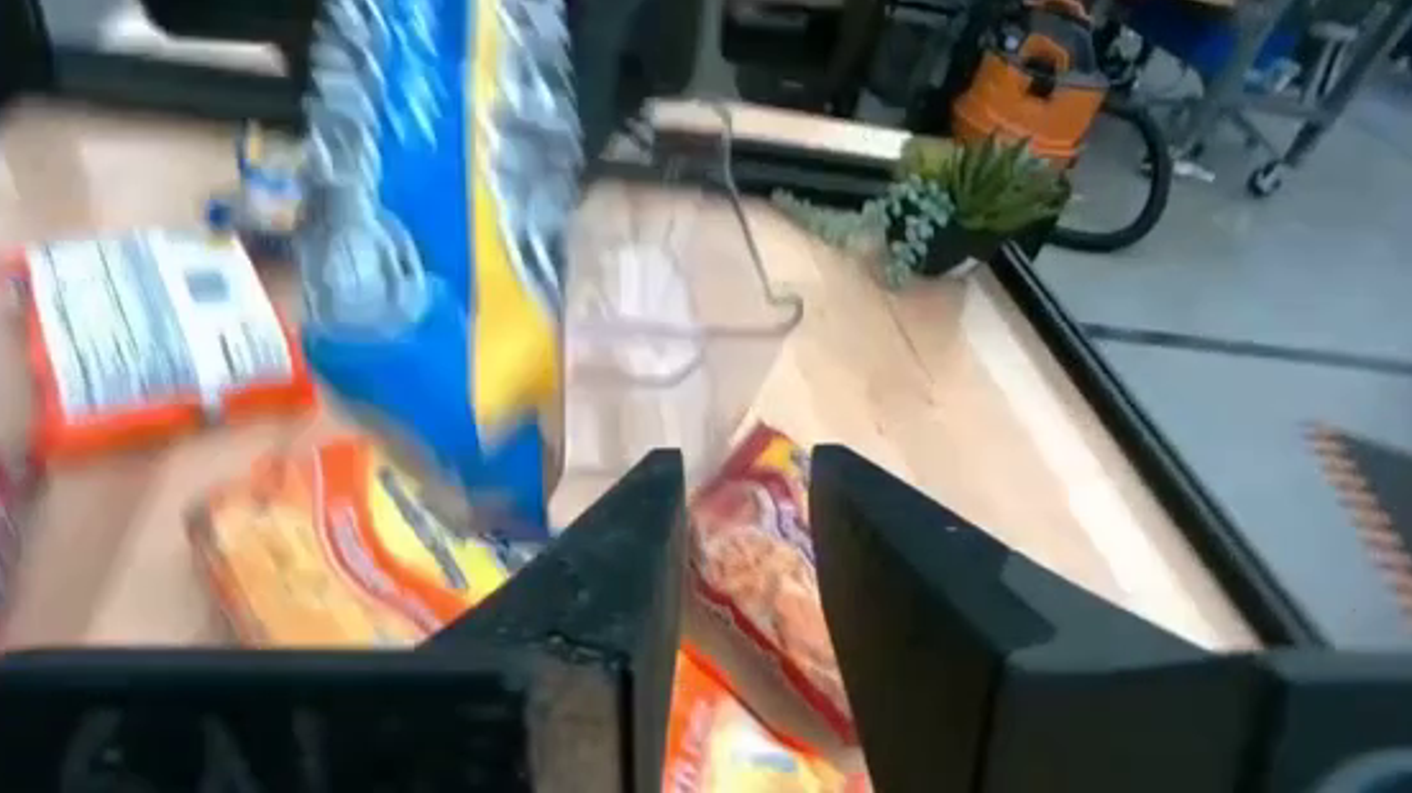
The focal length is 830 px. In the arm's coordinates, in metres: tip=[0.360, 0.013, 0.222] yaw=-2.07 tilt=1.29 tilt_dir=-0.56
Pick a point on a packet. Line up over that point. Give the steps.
Packet: at (443, 208)
Where the gripper would land: below the image
Offset right in the image ≈ -0.042 m
Offset up in the image ≈ 0.008 m
Image right, in the arm's axes = (cos(yaw), sin(yaw)) = (cos(-2.07), sin(-2.07)) = (-0.479, -0.878)
Image up, in the arm's axes = (-sin(yaw), cos(yaw)) = (0.878, -0.479)
Move = offset right * image right + offset up * image up = -0.042 * (-0.479, -0.878) + 0.008 * (0.878, -0.479) = (0.027, 0.033) m
New position = tip + move = (0.360, 0.013) + (0.027, 0.033) = (0.387, 0.046) m
Distance to move = sqrt(0.027^2 + 0.033^2) = 0.043 m
Lined up to begin with (within 0.02 m)? 0.043 >= 0.02, so no
